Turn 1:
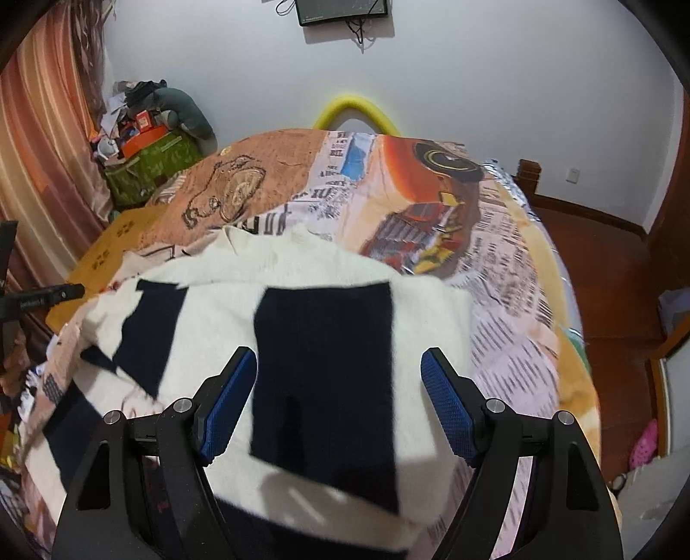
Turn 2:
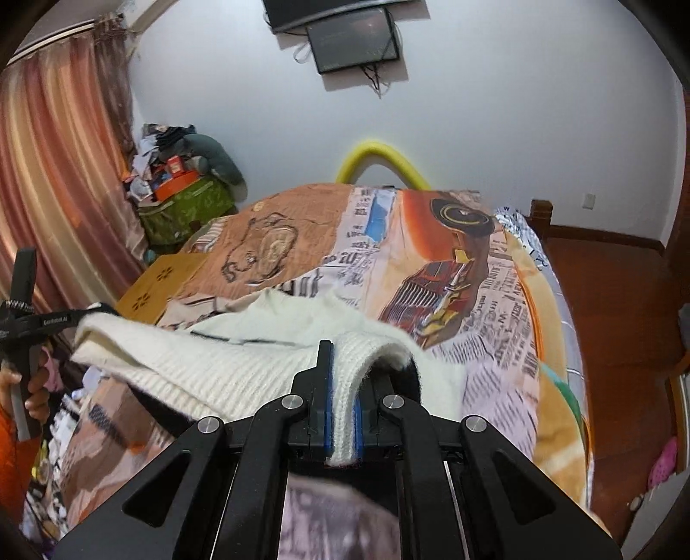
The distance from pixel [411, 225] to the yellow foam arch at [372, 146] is 34.6 inches.
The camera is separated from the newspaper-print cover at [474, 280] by 14.9 inches.
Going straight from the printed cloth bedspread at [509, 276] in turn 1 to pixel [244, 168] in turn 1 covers 22.0 inches.
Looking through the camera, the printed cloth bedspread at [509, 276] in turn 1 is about 8.9 inches away.
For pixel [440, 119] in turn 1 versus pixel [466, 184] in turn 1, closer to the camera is pixel [466, 184] in turn 1.
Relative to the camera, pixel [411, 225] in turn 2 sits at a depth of 21.5 inches.
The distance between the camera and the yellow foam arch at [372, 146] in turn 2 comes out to 47.6 inches.
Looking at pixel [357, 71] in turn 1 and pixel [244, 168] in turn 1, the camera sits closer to pixel [244, 168] in turn 1.
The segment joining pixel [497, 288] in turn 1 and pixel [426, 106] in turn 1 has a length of 47.0 inches.
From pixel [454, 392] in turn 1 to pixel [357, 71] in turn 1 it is 53.3 inches.
